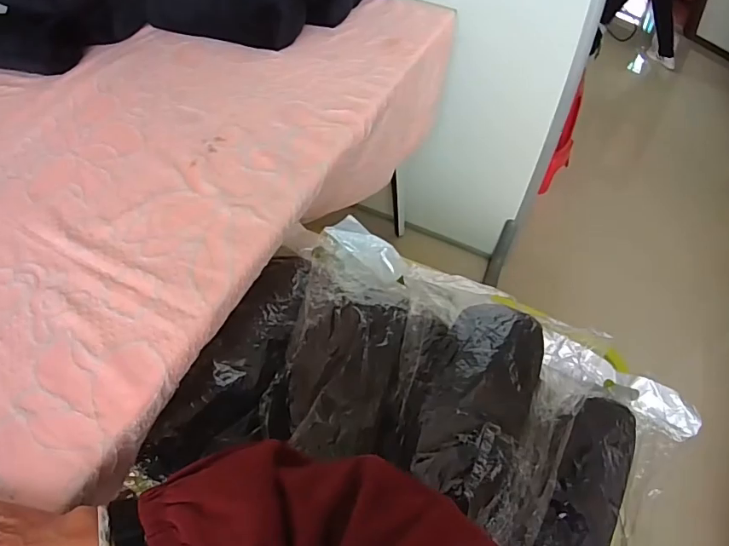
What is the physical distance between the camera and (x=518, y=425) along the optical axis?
0.524 metres

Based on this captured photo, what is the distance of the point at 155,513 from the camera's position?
0.965ft

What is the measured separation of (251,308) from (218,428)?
14.8cm

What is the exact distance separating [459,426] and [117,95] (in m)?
0.648

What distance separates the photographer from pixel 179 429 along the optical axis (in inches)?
17.91

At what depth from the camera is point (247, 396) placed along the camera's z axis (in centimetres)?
53.4

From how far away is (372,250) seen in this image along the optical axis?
0.706m

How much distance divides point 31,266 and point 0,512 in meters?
0.269

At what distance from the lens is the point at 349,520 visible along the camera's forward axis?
28.9 centimetres

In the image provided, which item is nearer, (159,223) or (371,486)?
(371,486)

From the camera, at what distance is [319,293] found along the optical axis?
0.627 meters

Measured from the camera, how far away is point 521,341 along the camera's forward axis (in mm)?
576

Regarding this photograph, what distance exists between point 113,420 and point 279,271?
1.002 feet

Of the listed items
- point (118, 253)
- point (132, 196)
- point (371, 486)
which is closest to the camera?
point (371, 486)

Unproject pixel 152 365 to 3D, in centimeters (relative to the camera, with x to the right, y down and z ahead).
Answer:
(-17.8, 7.8, 41.2)

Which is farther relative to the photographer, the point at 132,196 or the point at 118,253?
the point at 132,196

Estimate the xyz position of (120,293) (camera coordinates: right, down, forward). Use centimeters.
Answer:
(-22.9, 1.8, 45.6)

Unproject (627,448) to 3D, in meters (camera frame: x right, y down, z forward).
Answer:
(0.345, 0.216, 0.583)

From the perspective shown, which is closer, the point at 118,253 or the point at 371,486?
the point at 371,486

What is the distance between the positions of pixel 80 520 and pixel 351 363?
316 mm

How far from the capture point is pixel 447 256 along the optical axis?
148.0 cm

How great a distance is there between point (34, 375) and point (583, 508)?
0.585m

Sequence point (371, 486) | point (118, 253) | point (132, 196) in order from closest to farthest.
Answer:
point (371, 486), point (118, 253), point (132, 196)
